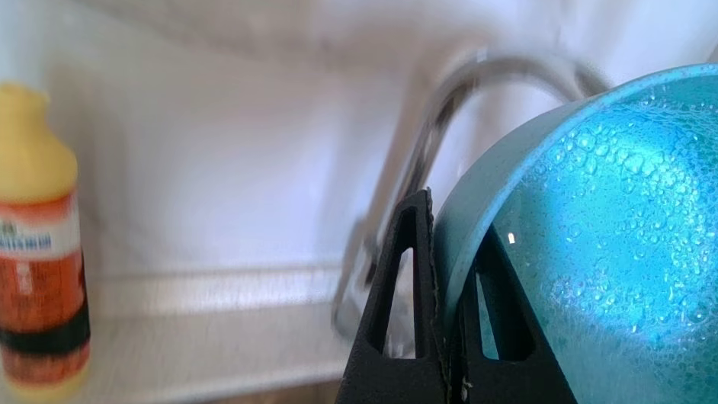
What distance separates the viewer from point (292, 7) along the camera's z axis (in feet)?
1.206

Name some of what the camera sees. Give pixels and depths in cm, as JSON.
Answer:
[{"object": "yellow bottle", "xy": [23, 241], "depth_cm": 29.4}]

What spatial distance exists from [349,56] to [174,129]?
0.149 metres

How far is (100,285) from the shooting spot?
45.3 cm

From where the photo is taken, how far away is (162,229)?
444 millimetres

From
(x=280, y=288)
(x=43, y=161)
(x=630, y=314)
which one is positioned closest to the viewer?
(x=630, y=314)

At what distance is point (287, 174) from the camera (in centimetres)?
45.6

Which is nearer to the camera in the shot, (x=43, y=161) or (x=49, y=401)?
(x=43, y=161)

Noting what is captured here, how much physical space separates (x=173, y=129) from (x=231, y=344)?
0.214 m

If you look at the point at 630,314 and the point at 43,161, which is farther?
the point at 43,161

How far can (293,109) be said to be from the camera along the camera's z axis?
0.419 m

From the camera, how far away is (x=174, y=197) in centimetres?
43.0

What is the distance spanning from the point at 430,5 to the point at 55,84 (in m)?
0.279

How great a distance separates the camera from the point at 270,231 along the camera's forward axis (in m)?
0.487

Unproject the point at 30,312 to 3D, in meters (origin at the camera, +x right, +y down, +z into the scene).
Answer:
(-0.214, 0.072, 0.329)

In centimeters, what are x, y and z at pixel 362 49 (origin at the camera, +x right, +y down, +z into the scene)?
(0.3, -12.3, 40.8)

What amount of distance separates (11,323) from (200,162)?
0.568 feet

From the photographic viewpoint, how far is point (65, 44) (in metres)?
0.334
